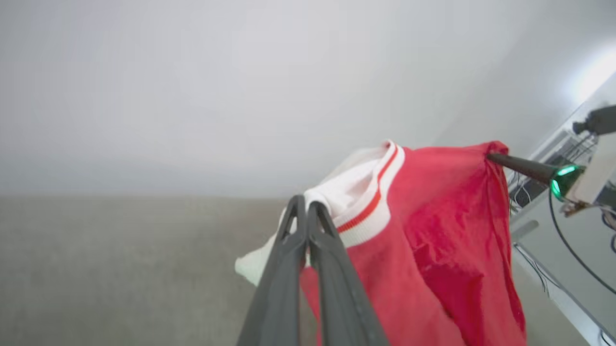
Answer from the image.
Question: What is the depth value of the spot at (165, 290)?
[A] 28.0 centimeters [B] 14.1 centimeters [C] 19.9 centimeters
Answer: [C] 19.9 centimeters

Question: What's the depth of the spot at (439, 65) in this frame?
[A] 90.0 centimeters [B] 47.3 centimeters [C] 13.0 centimeters [D] 24.8 centimeters
Answer: [B] 47.3 centimeters

Question: Say how far the spot at (165, 290) is from the spot at (471, 83).
[A] 67.0 centimeters [B] 46.8 centimeters
Answer: [A] 67.0 centimeters

Question: I'm trying to figure out if the spot at (471, 83) or the spot at (48, 213) is closer to the camera. Which?
[A] the spot at (48, 213) [B] the spot at (471, 83)
Answer: [A] the spot at (48, 213)

Question: How far does the camera sit from the spot at (202, 246)?
[A] 24.3 centimeters [B] 11.4 centimeters
Answer: [A] 24.3 centimeters

Question: What distance separates the spot at (202, 246) from the spot at (439, 65)?
[A] 92.6 centimeters [B] 52.0 centimeters [C] 29.2 centimeters
Answer: [B] 52.0 centimeters

Question: Estimate the distance that separates the spot at (48, 213) and the spot at (127, 301).
[A] 6.7 centimeters [B] 12.2 centimeters
Answer: [B] 12.2 centimeters

